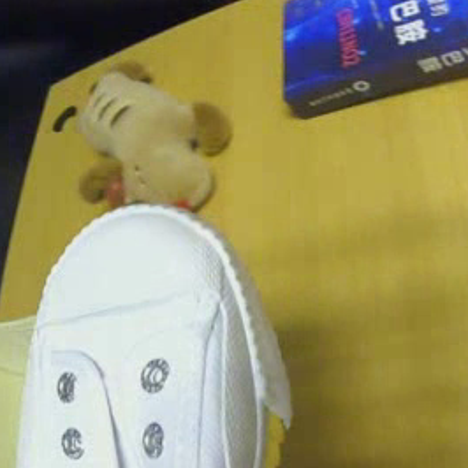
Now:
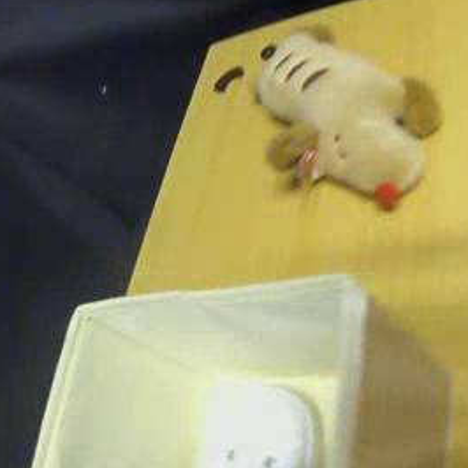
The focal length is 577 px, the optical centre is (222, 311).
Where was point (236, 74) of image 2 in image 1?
[71, 113]
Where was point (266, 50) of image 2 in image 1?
[91, 88]
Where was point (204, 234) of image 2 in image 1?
[41, 265]
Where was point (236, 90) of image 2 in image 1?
[71, 128]
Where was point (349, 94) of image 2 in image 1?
[145, 126]
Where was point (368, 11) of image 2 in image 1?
[176, 40]
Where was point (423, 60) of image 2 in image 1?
[221, 80]
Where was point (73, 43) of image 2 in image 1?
out of view
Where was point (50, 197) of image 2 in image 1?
out of view
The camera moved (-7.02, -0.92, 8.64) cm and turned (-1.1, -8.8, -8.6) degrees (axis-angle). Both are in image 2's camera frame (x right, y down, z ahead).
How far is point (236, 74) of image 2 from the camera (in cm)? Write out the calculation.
Same point in image 1: (71, 113)
Lens distortion: too large to triangulate
Depth by eye ≈ 70.1 cm
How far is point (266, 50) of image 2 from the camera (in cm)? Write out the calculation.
Same point in image 1: (91, 88)
Lens distortion: too large to triangulate
Depth by eye ≈ 68.3 cm
